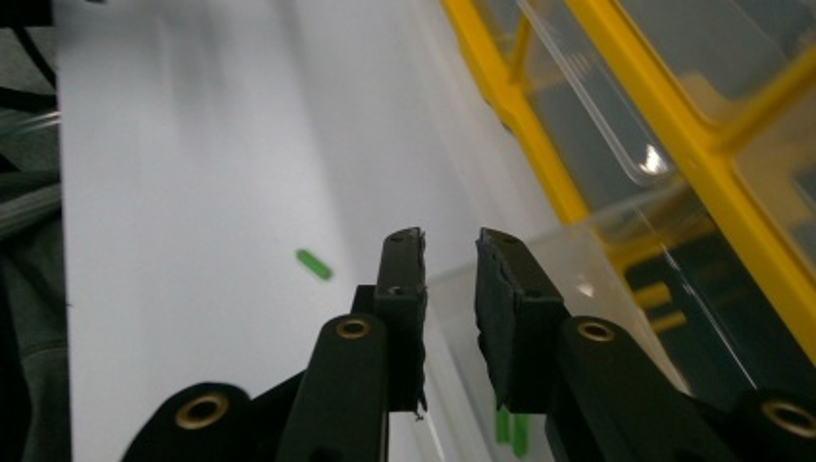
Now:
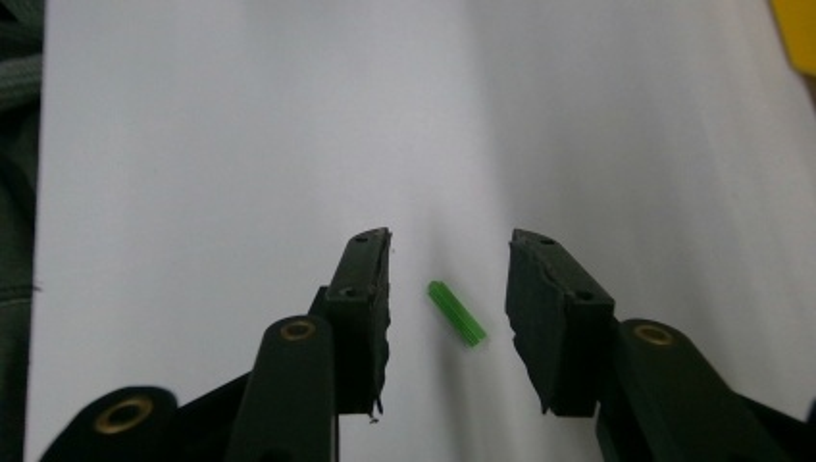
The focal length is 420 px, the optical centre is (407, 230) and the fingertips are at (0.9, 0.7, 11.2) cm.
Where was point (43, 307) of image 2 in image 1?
[75, 315]
